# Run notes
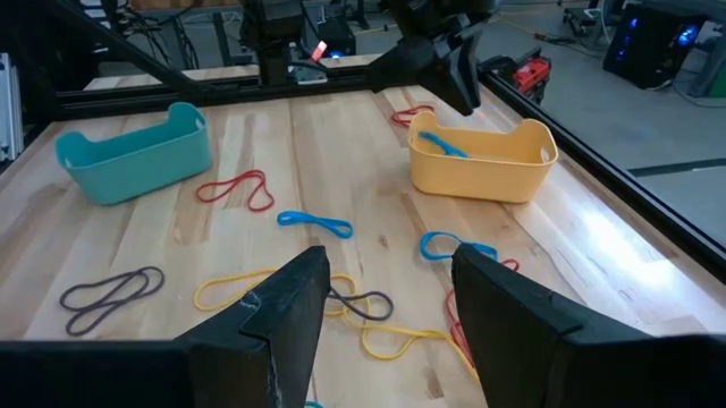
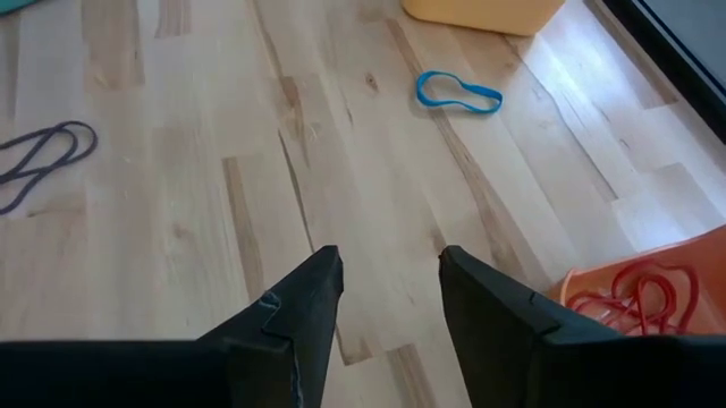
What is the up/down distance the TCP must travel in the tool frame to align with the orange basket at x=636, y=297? 8 cm down
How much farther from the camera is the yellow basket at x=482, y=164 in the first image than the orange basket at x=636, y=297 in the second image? 14 cm
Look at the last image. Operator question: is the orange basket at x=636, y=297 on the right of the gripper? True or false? True
